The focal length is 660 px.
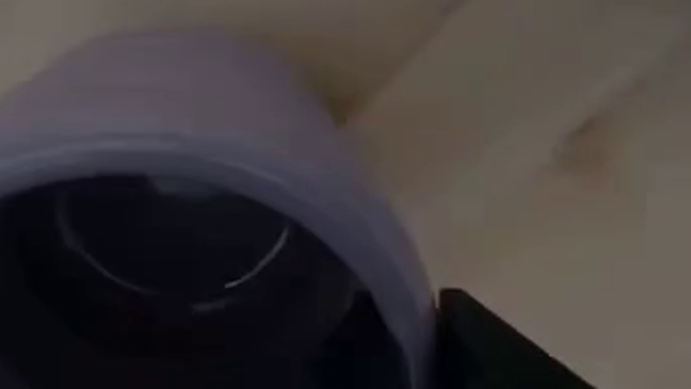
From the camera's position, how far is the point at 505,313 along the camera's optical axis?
8.09 inches

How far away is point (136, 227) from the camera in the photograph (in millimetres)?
152

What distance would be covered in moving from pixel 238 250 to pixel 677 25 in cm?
12.9

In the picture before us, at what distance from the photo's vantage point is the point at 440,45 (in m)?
0.18

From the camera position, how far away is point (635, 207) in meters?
0.19

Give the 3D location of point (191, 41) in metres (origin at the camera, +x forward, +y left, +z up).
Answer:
(0.174, 0.040, 0.040)

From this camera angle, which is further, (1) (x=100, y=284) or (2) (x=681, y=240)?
(2) (x=681, y=240)

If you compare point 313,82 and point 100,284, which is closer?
point 100,284

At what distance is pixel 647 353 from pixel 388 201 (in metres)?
0.10

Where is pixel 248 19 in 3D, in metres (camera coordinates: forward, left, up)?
(0.185, 0.027, 0.049)

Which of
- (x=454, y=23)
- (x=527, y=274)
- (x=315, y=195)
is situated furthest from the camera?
(x=527, y=274)

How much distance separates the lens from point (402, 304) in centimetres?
8.4

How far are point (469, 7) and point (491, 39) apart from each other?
0.01 metres

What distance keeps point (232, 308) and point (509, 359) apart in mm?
87

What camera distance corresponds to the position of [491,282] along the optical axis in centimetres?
20.3

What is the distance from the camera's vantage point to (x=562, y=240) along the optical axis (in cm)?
19.5

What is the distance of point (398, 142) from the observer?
0.19m

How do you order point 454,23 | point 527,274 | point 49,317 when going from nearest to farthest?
point 49,317, point 454,23, point 527,274

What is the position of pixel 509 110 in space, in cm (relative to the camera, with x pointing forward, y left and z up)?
(18.5, -4.6, 2.4)

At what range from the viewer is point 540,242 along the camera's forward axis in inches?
7.72
